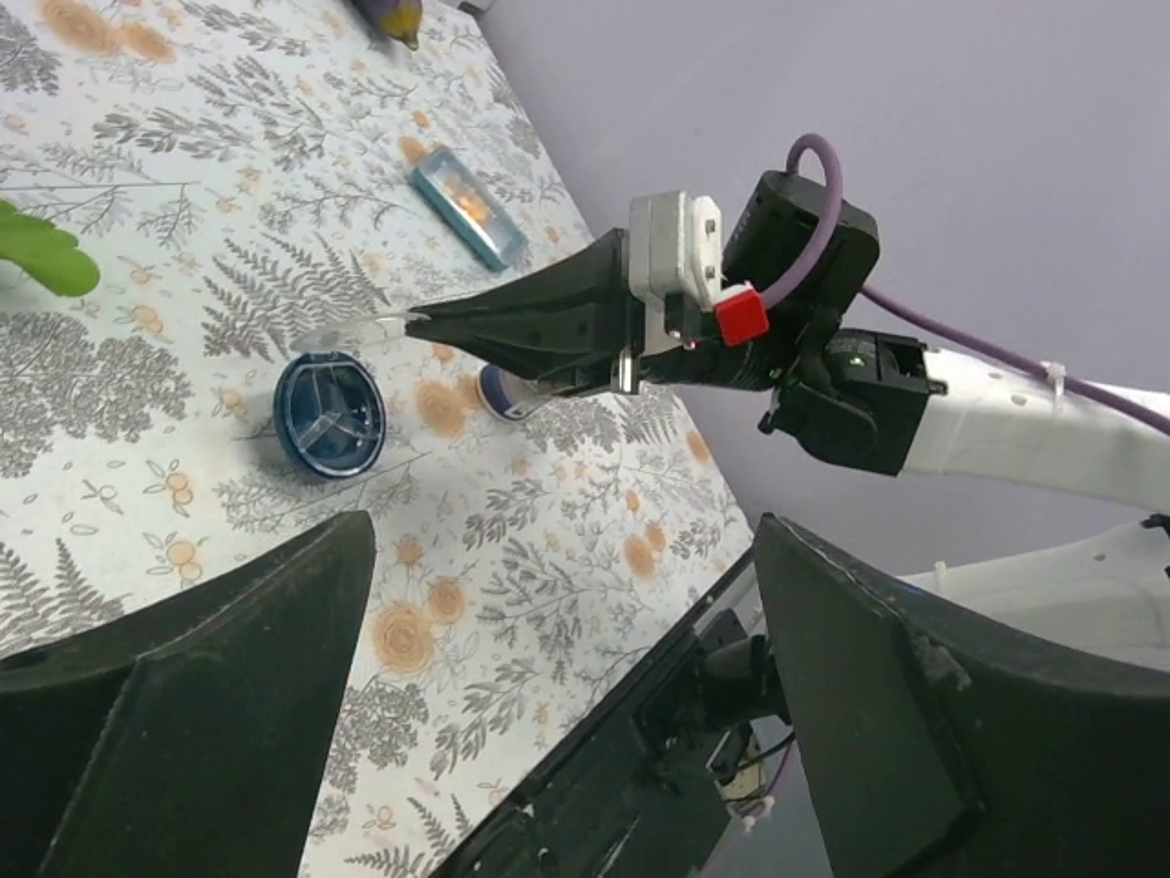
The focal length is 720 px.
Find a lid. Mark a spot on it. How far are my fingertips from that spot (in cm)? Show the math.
Where the fingertips would meet: at (564, 532), depth ≈ 14.9 cm
Lid: at (326, 406), depth ≈ 39.6 cm
Ahead = object depth - fingertip depth = 39.6 - 14.9 = 24.7 cm
Right of the fingertips ≈ -13.4 cm
Down from the fingertips ≈ -3.9 cm
Distance = sqrt(ahead^2 + right^2 + down^2) = sqrt(24.7^2 + (-13.4)^2 + (-3.9)^2) = 28.4 cm
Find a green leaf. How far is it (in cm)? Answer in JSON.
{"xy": [33, 246], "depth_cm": 30.5}
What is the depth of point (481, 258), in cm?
63.5
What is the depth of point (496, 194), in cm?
70.7
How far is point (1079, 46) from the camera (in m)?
0.609
